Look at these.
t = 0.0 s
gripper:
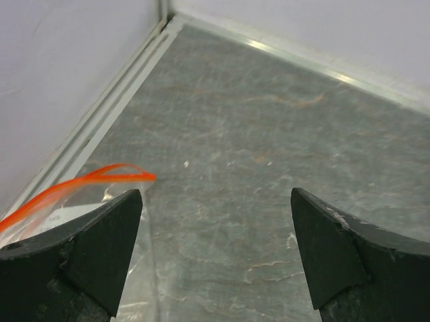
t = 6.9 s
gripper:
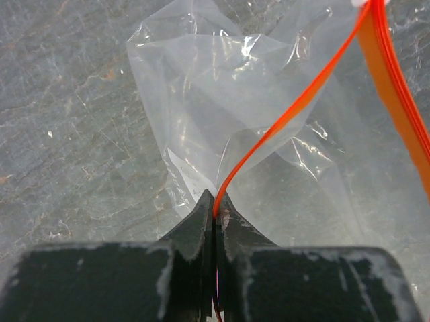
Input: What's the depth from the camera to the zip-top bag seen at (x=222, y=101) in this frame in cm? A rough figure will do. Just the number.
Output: 32
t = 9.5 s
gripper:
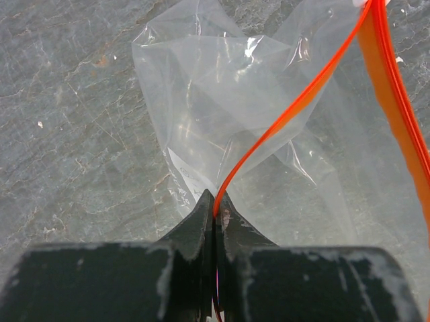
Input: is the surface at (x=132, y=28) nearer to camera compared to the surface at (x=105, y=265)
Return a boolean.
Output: false
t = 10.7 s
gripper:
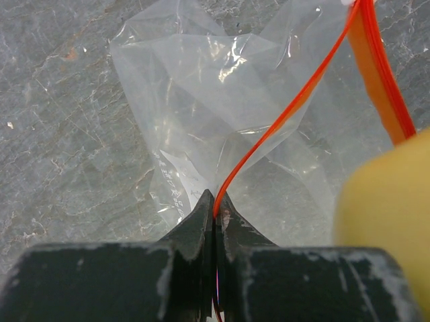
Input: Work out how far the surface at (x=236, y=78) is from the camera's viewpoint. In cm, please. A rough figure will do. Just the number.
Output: 30
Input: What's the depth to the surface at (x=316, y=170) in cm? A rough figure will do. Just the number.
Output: 29
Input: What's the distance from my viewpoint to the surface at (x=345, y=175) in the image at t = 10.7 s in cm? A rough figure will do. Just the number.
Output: 28
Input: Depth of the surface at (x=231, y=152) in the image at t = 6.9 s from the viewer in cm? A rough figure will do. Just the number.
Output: 32
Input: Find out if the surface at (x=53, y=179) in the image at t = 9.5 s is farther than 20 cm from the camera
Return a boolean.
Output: true
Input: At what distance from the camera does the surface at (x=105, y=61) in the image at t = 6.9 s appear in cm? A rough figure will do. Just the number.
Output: 36
